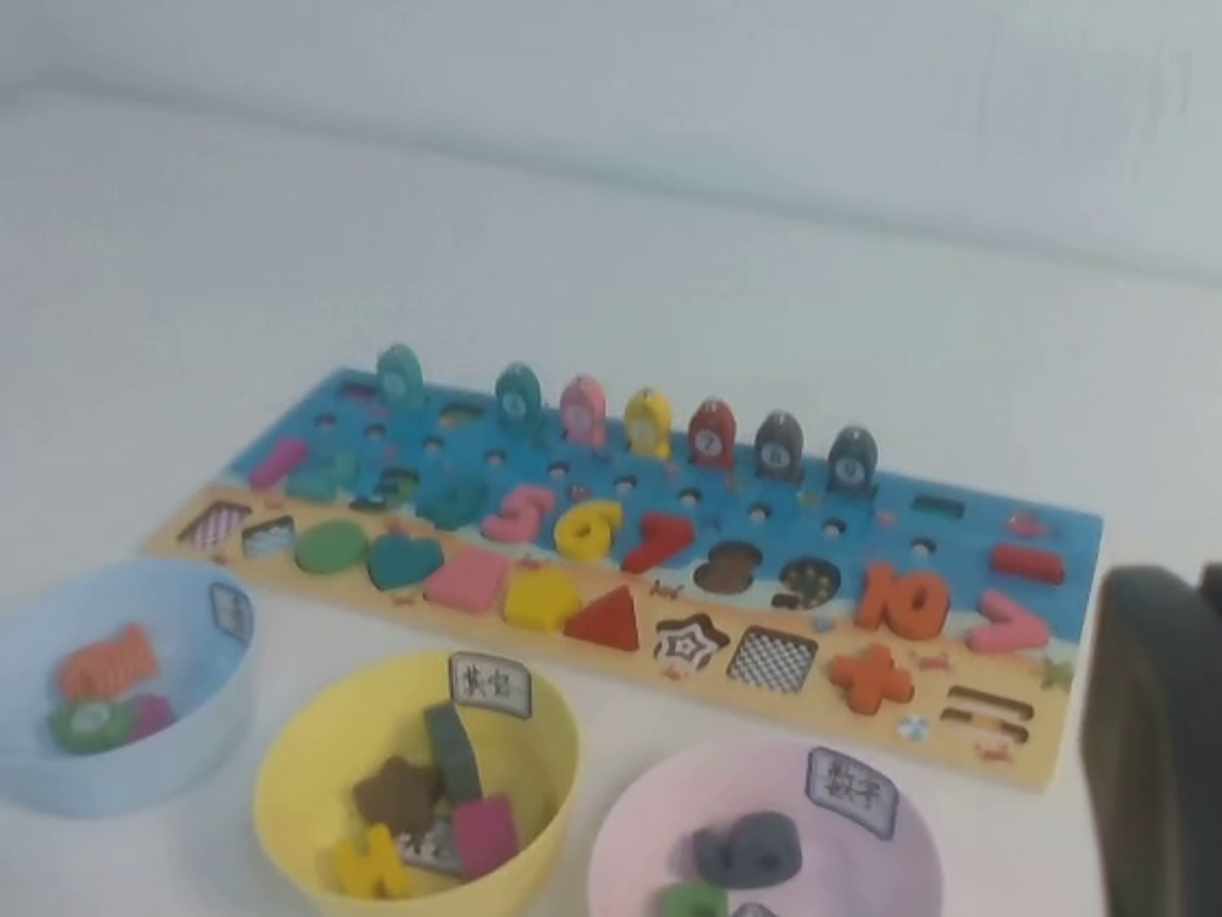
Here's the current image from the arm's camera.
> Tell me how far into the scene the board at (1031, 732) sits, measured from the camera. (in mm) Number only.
535
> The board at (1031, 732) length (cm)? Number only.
44.2
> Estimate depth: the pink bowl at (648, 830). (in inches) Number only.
18.9
